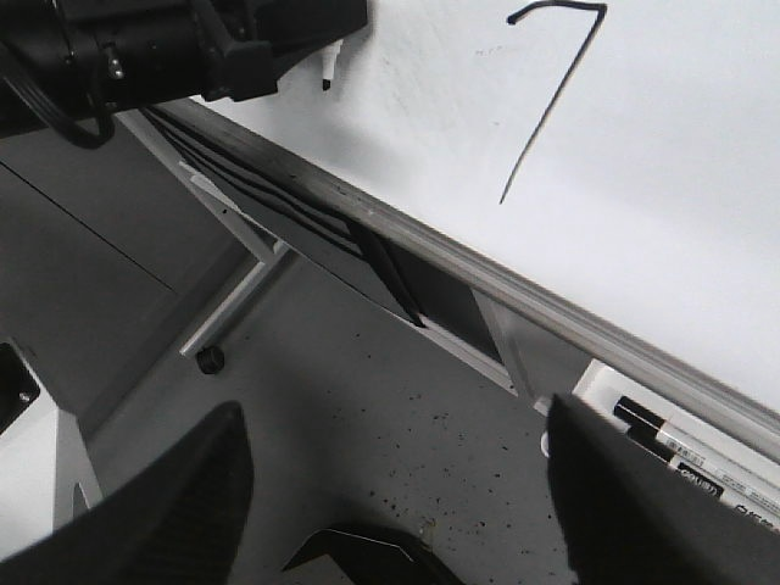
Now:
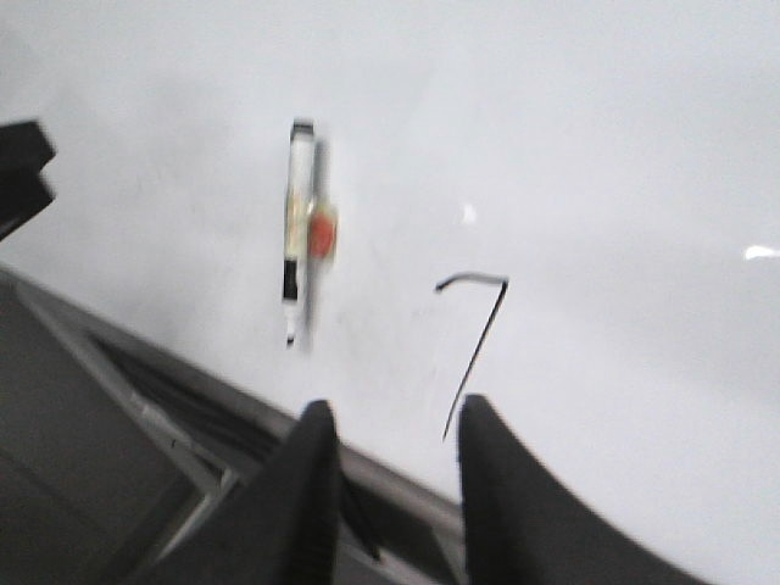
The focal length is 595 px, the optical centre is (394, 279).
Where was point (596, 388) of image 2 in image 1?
[704, 148]
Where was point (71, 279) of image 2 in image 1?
hidden
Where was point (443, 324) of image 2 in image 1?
[513, 65]
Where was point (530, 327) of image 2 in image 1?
[630, 67]
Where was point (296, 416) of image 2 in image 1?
[336, 176]
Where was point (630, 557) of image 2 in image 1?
on the gripper
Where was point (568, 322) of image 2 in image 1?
[684, 59]
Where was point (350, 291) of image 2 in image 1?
[400, 23]
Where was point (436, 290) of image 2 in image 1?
[510, 21]
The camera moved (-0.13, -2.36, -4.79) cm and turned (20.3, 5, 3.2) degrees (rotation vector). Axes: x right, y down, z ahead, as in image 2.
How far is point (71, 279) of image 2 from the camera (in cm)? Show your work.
Same point in image 1: hidden, so can't triangulate
Depth: about 59.3 cm
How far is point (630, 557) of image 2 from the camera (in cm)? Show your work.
Same point in image 1: it moves with the camera, so can't triangulate
Depth: about 6.4 cm
